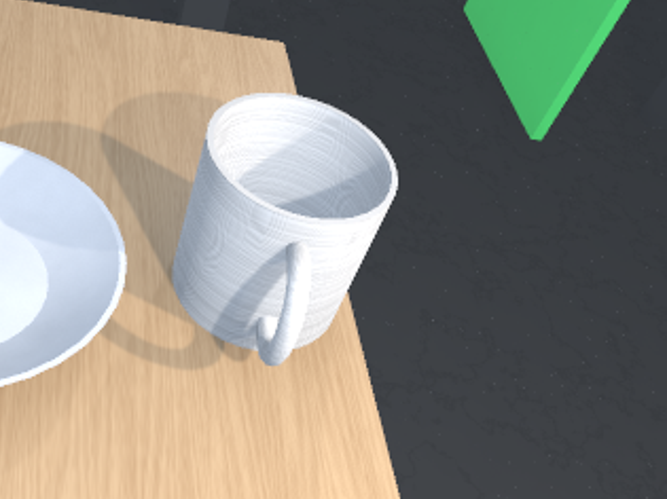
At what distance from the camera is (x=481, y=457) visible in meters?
1.46

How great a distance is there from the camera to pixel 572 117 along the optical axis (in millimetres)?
2440

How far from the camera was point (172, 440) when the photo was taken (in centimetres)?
35.2

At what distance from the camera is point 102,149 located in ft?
1.55

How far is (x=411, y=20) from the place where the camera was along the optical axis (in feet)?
8.39

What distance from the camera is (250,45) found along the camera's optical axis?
59.9cm

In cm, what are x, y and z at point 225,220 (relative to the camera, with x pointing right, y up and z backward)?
(-4.7, 1.2, -35.8)

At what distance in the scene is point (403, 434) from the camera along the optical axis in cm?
144.2

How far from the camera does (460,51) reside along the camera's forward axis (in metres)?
2.51

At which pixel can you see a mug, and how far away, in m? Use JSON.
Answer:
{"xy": [261, 239], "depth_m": 0.354}
